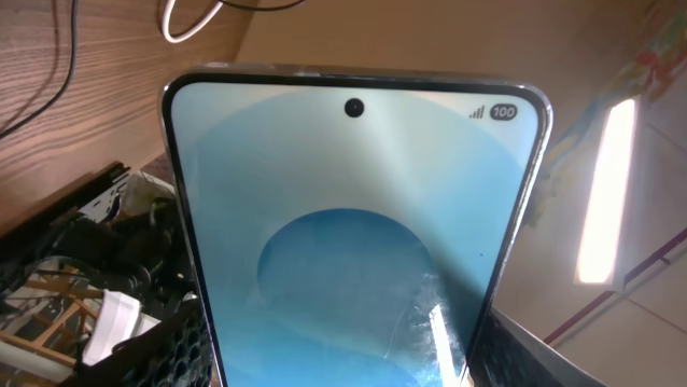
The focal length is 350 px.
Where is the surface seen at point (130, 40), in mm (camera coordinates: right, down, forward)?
(-259, -186, 422)

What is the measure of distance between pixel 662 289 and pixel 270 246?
2.38m

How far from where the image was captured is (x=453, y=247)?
77mm

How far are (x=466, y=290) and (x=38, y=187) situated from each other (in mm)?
504

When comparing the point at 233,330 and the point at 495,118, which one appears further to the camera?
the point at 233,330

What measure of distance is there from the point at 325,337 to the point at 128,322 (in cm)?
51.1

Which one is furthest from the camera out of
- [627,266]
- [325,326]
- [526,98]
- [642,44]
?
[627,266]

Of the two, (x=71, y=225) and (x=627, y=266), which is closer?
(x=71, y=225)

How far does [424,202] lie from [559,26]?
2.853 ft

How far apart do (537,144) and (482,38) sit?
32.22 inches

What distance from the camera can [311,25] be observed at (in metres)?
0.79

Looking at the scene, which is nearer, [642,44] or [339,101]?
[339,101]

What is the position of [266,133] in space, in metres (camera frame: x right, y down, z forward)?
(-0.015, -0.012, 0.067)

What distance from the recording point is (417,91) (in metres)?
0.06

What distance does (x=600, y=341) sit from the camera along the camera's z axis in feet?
6.25

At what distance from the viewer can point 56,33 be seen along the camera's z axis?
1.032 feet

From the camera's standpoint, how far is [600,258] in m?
1.62

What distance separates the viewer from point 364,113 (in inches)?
2.54

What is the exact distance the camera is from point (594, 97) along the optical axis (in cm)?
80.3

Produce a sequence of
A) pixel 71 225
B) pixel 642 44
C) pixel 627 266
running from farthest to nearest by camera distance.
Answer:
pixel 627 266 → pixel 642 44 → pixel 71 225

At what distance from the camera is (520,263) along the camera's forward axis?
6.967 ft

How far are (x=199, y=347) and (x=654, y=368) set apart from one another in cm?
271.4

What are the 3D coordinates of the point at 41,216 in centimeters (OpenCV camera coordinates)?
(-38.1, 2.9, 43.6)
